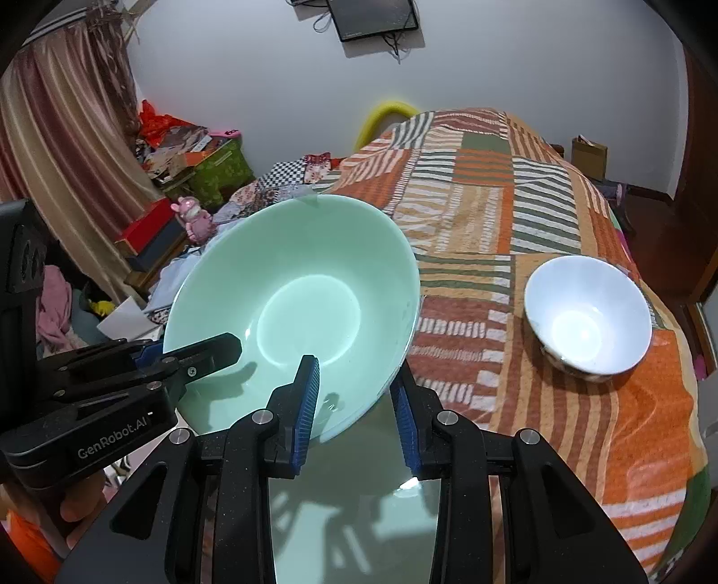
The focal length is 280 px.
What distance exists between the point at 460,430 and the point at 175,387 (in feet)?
0.360

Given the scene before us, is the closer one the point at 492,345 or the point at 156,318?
the point at 492,345

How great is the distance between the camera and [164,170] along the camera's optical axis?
126.2 cm

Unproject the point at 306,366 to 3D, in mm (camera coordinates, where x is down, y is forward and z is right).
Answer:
(27, 107, -18)

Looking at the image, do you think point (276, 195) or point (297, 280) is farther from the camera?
point (276, 195)

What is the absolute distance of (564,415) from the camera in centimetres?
15.9

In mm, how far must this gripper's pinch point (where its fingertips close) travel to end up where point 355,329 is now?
31

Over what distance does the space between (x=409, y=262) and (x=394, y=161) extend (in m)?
0.486

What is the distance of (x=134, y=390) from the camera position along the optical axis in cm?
7.7

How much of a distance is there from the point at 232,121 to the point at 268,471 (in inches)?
77.30

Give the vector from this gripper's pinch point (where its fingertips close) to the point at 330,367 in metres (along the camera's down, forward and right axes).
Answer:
(0.001, 0.018, -0.012)

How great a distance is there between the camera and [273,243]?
0.568 ft

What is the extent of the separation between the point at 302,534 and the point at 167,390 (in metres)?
0.160

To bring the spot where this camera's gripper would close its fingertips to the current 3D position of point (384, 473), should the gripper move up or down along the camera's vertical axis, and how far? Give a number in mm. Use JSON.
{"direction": "down", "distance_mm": 94}

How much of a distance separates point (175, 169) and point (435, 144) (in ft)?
4.650

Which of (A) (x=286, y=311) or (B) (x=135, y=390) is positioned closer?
(B) (x=135, y=390)

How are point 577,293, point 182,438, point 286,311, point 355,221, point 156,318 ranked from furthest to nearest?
point 156,318, point 577,293, point 286,311, point 355,221, point 182,438

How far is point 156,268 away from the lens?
915mm

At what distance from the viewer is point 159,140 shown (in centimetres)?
135.4

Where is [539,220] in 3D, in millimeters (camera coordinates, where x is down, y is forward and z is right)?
(-121, 348, 293)

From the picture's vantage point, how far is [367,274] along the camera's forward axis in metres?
0.153

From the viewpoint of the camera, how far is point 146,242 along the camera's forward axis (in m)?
0.873

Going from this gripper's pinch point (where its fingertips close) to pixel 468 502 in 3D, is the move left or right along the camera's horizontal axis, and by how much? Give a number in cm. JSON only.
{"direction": "right", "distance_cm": 2.5}

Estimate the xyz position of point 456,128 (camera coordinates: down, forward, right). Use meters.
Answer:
(-0.404, 0.534, 0.250)

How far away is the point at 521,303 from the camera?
254 millimetres

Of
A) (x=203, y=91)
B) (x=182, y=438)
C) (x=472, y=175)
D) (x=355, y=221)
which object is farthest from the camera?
(x=203, y=91)

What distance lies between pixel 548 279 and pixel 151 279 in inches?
47.34
